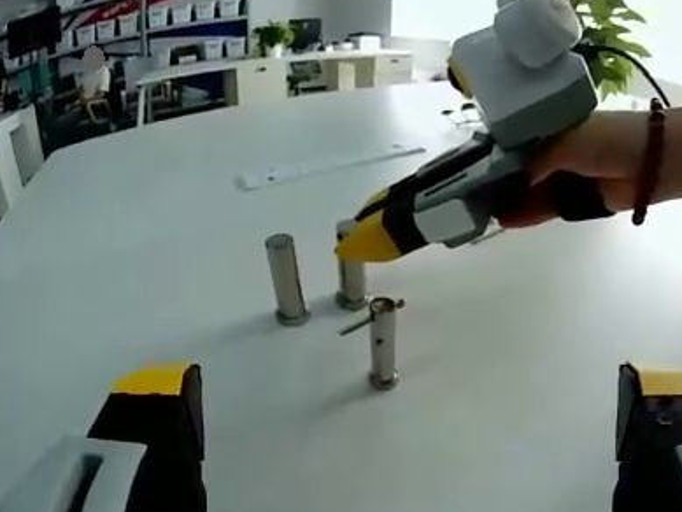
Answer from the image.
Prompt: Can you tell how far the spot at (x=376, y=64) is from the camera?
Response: About 296.2 cm

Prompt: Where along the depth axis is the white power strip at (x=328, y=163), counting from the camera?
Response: About 53.4 cm

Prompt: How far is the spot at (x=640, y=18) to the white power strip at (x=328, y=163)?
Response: About 70.2 cm

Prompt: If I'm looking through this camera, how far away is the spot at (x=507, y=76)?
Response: About 15.3 cm

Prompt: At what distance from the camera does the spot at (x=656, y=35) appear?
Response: About 136.1 cm

